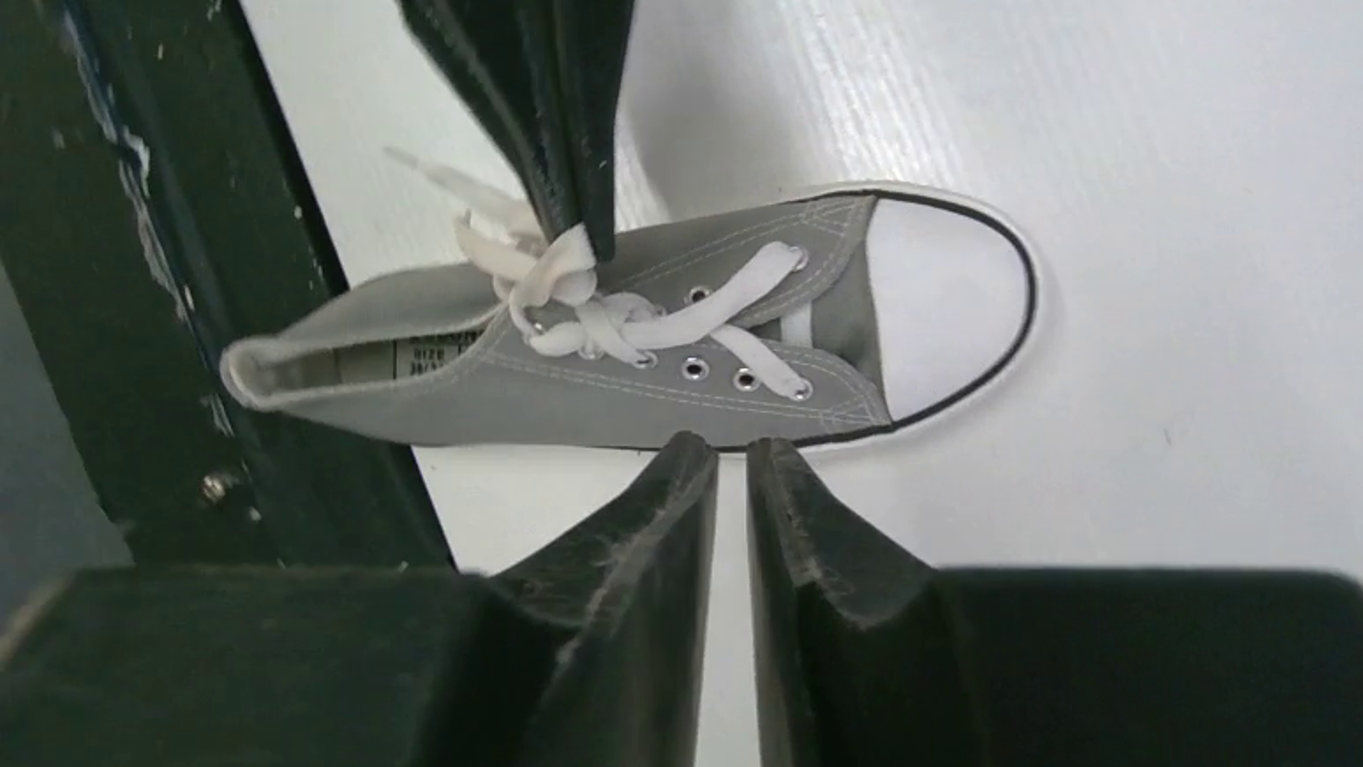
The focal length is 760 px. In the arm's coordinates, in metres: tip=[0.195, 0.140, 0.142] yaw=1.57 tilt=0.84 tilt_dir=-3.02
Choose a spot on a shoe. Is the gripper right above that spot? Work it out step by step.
Shoe: pixel (801, 320)
Spot straight below the gripper: (771, 408)
Offset right in the picture ~ 0.009 m
Offset up in the picture ~ 0.028 m
Picture right, in the arm's axes = (cos(yaw), sin(yaw)) = (cos(1.57), sin(1.57)) = (0.001, 1.000)
Picture up, in the arm's axes = (-sin(yaw), cos(yaw)) = (-1.000, 0.001)
Move = offset right * picture right + offset up * picture up = 0.009 * (0.001, 1.000) + 0.028 * (-1.000, 0.001) = (-0.028, 0.009) m
New position = tip + move = (0.195, 0.140) + (-0.028, 0.009) = (0.167, 0.149) m
Length of the move = sqrt((-0.028)**2 + 0.009**2) = 0.029 m
Lined up (within 0.02 m)? 0.029 >= 0.02, so no
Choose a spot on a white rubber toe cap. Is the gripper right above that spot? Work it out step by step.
White rubber toe cap: pixel (947, 268)
Spot straight below the gripper: (771, 408)
Offset right in the picture ~ 0.054 m
Offset up in the picture ~ 0.044 m
Picture right, in the arm's axes = (cos(yaw), sin(yaw)) = (cos(1.57), sin(1.57)) = (0.001, 1.000)
Picture up, in the arm's axes = (-sin(yaw), cos(yaw)) = (-1.000, 0.001)
Move = offset right * picture right + offset up * picture up = 0.054 * (0.001, 1.000) + 0.044 * (-1.000, 0.001) = (-0.044, 0.054) m
New position = tip + move = (0.195, 0.140) + (-0.044, 0.054) = (0.151, 0.194) m
Length of the move = sqrt((-0.044)**2 + 0.054**2) = 0.070 m
Lined up (within 0.02 m)? 0.070 >= 0.02, so no
